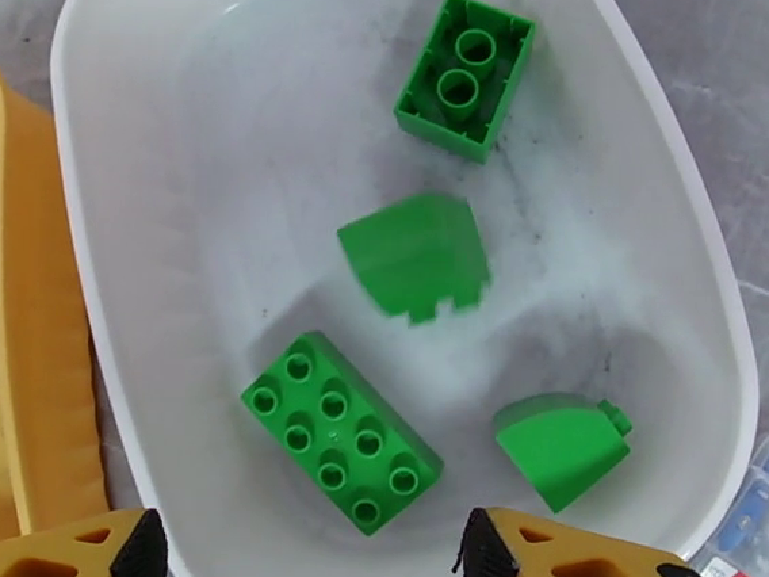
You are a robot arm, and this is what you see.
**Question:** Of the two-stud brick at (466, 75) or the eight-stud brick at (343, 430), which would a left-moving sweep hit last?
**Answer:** the eight-stud brick

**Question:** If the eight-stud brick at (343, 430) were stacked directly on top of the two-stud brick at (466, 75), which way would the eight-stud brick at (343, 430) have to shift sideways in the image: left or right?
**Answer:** right

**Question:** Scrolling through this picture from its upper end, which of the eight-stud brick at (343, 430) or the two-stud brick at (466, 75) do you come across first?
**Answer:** the two-stud brick

